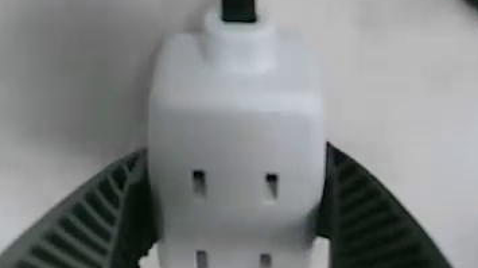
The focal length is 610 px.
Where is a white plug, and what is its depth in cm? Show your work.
Position in the image: (237, 136)
Opposite edges: (148, 148), (325, 148)
Size in the image = 325 - 148 = 177 px
True size ~ 2.9 cm
Depth = focal length * true size / size in the image = 610 * 2.9 / 177 = 10.0 cm
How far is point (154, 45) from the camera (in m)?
0.10
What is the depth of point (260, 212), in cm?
10.6
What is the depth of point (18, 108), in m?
0.12
